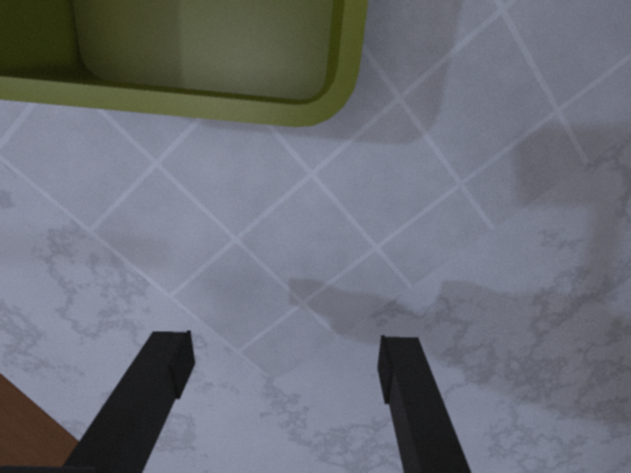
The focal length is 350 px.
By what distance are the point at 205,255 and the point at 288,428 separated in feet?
0.475

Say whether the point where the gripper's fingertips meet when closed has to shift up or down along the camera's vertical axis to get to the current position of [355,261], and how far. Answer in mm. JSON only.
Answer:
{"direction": "up", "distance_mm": 29}

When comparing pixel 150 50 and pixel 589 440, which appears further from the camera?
pixel 589 440

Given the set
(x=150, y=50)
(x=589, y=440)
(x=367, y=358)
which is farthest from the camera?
(x=589, y=440)

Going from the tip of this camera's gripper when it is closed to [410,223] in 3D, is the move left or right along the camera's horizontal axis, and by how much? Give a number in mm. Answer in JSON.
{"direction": "right", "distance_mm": 64}

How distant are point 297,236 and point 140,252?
0.289ft

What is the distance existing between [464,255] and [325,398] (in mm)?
134

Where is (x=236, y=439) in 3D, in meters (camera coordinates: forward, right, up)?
(0.255, -0.058, -0.148)

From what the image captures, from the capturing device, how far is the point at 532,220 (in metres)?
0.194

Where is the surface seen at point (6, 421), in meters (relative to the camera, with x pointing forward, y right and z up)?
(1.465, -1.294, -0.774)

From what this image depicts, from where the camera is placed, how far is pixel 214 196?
0.184m

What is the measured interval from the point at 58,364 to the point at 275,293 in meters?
0.150

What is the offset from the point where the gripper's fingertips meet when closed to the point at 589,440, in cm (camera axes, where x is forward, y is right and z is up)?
(12.8, 21.8, -11.1)

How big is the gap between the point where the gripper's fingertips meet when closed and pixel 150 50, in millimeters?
141

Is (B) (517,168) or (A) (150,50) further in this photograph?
(B) (517,168)

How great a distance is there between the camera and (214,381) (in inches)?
9.19

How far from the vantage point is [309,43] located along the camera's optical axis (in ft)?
0.508

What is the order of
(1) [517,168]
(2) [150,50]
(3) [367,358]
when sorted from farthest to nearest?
(3) [367,358] > (1) [517,168] > (2) [150,50]

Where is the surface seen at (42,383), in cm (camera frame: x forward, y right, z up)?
(23.1, -18.0, -9.7)

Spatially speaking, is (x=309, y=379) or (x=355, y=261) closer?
(x=355, y=261)

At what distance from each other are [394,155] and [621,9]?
0.115 metres

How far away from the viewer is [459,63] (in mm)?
162

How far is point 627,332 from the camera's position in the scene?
22.5 centimetres

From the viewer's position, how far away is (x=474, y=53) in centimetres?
16.1

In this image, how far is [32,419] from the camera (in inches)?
57.63

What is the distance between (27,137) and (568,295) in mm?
309

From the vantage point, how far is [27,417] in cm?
145.9
